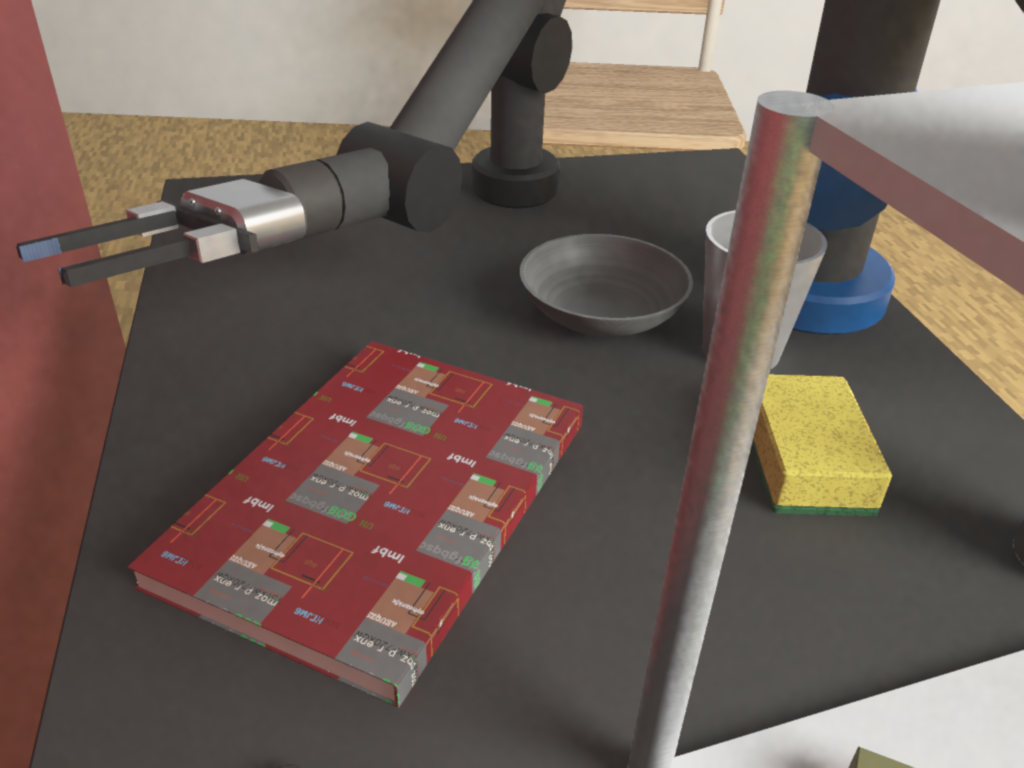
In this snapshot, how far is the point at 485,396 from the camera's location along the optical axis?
619 millimetres

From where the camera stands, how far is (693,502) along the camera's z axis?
12.02 inches

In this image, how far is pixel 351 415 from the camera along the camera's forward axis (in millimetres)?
598

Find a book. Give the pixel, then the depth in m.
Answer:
(365, 517), 0.523 m

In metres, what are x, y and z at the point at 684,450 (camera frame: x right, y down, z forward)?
(0.117, 0.045, 0.607)

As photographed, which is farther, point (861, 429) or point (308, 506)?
point (861, 429)

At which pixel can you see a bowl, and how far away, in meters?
(605,283), 0.773 meters

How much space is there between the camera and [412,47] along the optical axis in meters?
2.737

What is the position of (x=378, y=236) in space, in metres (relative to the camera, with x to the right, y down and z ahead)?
(-0.125, -0.138, 0.842)

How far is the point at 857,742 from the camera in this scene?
1.398 feet

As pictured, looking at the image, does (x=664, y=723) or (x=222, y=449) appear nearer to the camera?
(x=664, y=723)

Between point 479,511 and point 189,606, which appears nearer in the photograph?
point 189,606

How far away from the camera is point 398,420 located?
59.5 centimetres

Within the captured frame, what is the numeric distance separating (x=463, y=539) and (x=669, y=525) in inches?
5.12

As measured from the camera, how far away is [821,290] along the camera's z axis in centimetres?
71.6

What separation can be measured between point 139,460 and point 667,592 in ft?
1.276

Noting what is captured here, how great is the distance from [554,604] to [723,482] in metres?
0.227

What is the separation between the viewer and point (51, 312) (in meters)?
0.786

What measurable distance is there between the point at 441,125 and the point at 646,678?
472mm
